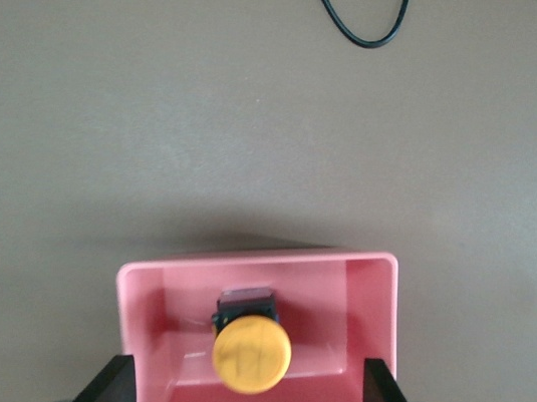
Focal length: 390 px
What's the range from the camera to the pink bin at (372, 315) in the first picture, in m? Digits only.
0.238
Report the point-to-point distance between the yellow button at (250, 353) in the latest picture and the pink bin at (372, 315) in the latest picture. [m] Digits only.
0.087
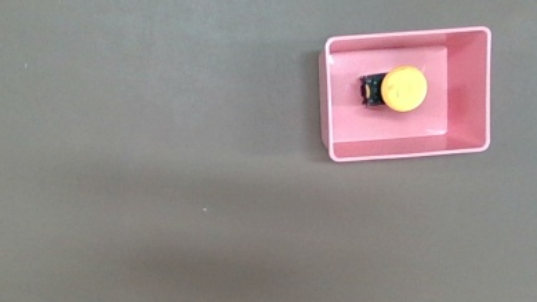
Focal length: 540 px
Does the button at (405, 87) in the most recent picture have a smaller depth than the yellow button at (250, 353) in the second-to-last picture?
no
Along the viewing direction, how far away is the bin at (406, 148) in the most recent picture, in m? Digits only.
0.504
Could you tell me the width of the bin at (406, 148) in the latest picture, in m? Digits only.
0.151
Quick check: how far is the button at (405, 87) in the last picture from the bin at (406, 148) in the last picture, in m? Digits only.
0.072
